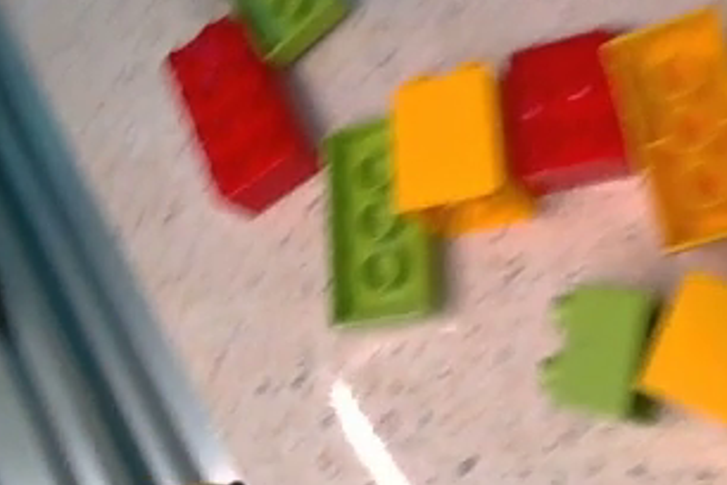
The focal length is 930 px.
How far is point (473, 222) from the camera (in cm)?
27.8
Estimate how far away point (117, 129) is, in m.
0.350
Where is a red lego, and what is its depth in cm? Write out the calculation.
Pixel: (253, 141)
Edge pixels: (194, 136), (285, 95)
Apparent size = sqrt((285 - 194)^2 + (136 - 95)^2) = 100 px
True size: about 3.3 cm
Depth = focal length * true size / apparent size = 930 * 3.3 / 100 = 30.7 cm
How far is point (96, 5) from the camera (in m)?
0.375
